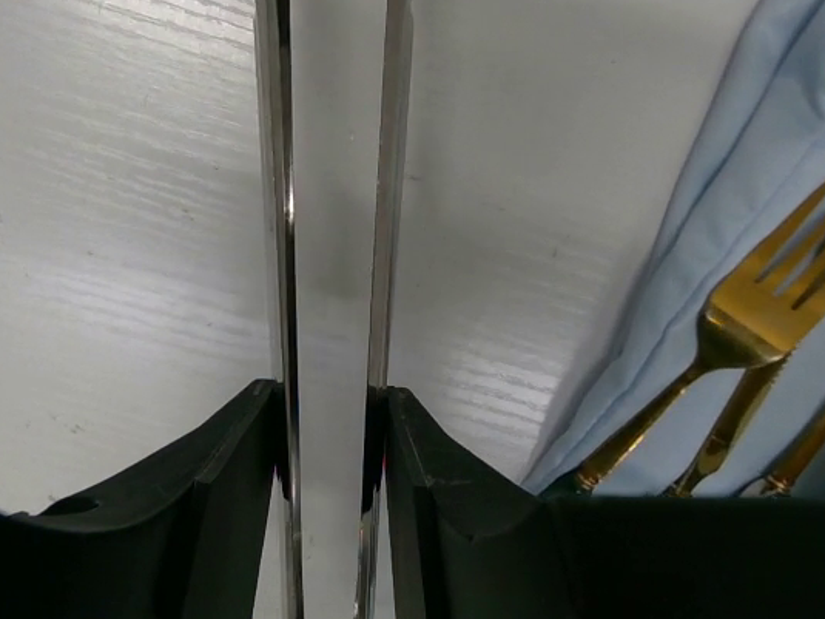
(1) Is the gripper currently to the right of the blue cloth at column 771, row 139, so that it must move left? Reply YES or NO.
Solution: NO
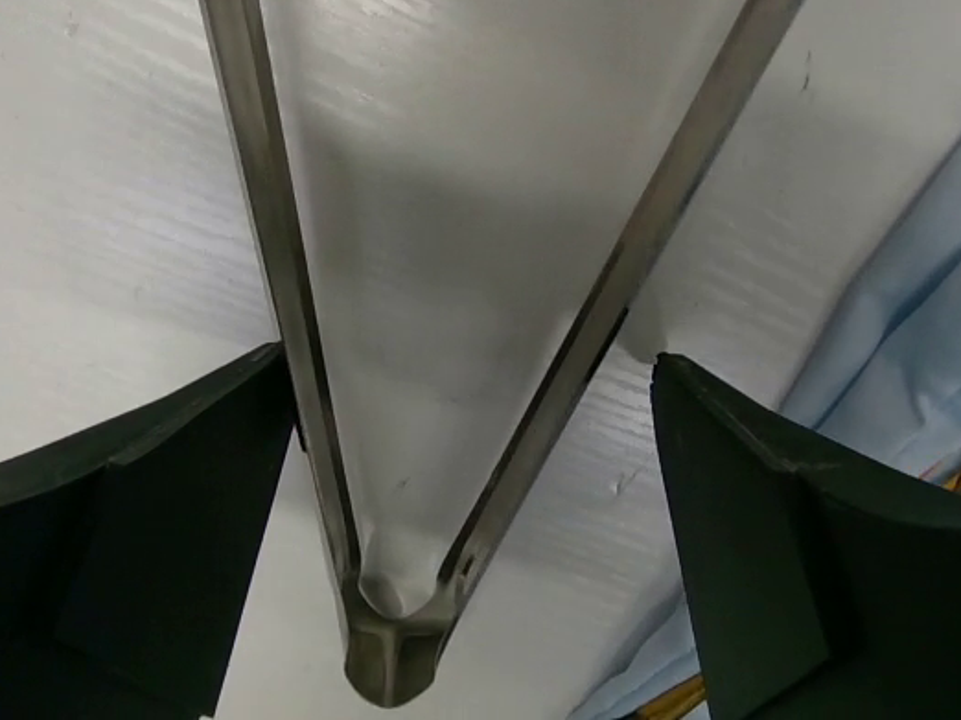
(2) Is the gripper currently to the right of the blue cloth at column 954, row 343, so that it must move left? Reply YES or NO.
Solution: NO
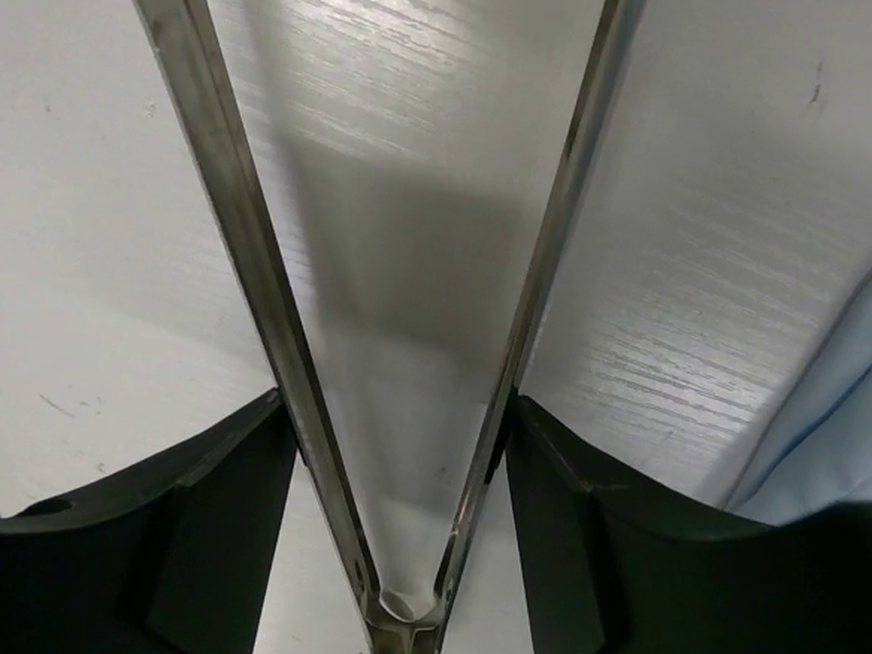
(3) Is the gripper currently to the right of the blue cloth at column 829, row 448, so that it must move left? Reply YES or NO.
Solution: NO
